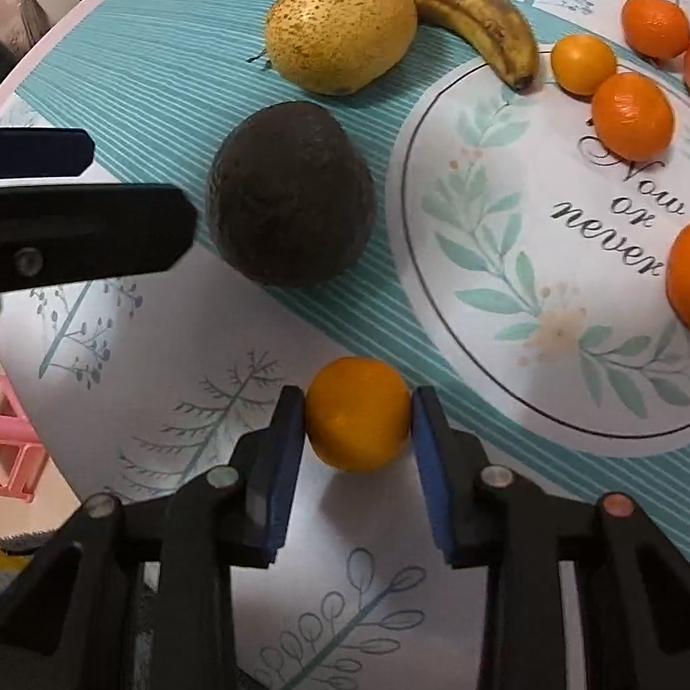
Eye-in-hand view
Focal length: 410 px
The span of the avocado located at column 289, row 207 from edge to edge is 5 centimeters.
